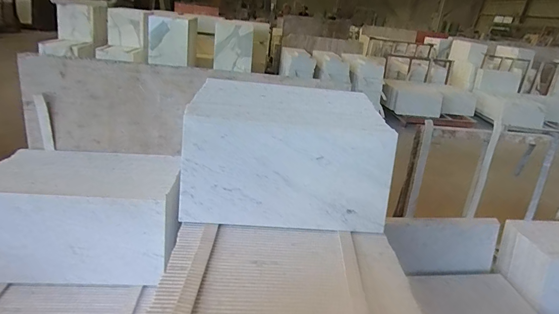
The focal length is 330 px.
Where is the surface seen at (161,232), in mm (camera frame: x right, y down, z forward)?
(-384, 246, 1080)

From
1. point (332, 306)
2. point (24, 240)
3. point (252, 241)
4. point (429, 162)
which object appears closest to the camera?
point (332, 306)

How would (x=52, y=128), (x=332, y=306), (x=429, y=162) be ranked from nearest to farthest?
(x=332, y=306) < (x=52, y=128) < (x=429, y=162)

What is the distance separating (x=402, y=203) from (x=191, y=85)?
3.737ft

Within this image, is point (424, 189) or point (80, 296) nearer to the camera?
point (80, 296)

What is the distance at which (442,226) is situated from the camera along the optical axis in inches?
63.30

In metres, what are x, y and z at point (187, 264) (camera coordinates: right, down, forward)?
(-0.224, 0.261, 0.805)

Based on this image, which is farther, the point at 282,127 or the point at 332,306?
the point at 282,127

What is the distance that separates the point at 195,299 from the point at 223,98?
0.545m

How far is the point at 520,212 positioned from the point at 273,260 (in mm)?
1524

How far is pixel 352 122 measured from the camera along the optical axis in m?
1.003

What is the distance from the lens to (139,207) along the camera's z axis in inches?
41.29

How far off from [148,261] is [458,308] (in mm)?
1320

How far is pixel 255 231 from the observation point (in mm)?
947

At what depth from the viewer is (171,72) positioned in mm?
1171

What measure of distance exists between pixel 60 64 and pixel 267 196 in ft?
2.685

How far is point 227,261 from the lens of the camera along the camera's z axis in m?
0.845

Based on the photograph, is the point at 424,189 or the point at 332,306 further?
the point at 424,189

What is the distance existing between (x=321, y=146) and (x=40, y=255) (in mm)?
944

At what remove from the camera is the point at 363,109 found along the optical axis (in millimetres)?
1109

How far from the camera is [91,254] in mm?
1082

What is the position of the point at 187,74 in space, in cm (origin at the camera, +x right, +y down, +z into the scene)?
(-32.3, -29.0, 116.6)

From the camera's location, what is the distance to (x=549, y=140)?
1525 mm
